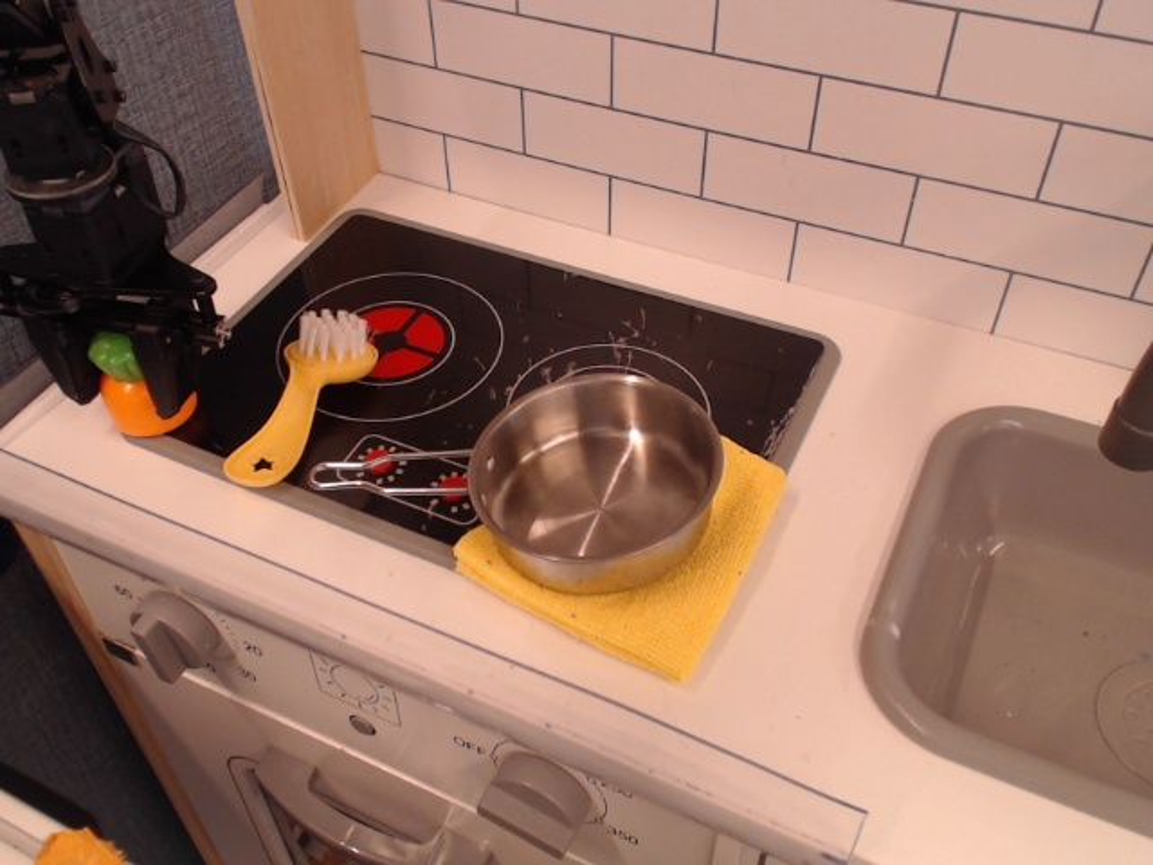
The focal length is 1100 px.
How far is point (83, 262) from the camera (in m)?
0.42
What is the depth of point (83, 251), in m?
0.42
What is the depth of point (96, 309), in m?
0.45
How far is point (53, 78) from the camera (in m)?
0.39
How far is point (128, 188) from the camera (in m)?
0.43
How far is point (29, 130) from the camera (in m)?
0.39
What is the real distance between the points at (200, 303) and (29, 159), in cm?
7.8
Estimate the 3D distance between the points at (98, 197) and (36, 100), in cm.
4.3
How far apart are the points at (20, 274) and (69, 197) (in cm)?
6.0
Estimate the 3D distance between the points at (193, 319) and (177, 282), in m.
0.02
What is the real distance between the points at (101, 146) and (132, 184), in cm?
1.8
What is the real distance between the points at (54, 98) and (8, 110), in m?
0.02
